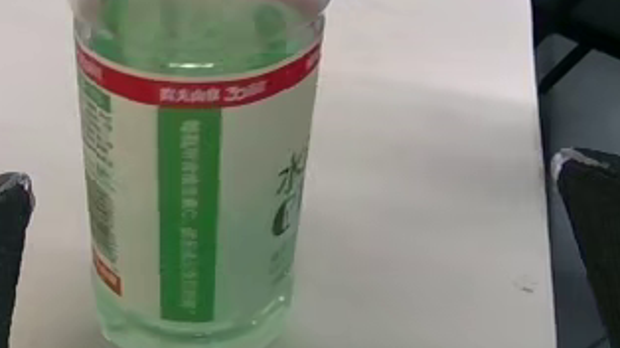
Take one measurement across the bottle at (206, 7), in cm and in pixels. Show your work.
Physical size ~ 5.8 cm
Edge pixels: (74, 7), (324, 7)
Size in pixels = 324 - 74 = 250 px
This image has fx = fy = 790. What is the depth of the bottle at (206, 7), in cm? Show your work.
Distance from the camera = focal length * physical size / size in pixels = 790 * 5.8 / 250 = 18.3 cm
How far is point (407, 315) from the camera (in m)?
0.274
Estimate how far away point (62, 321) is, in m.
0.264
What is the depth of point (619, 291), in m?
0.087
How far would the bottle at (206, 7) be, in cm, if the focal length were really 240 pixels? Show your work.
Distance from the camera = focal length * physical size / size in pixels = 240 * 5.8 / 250 = 5.6 cm
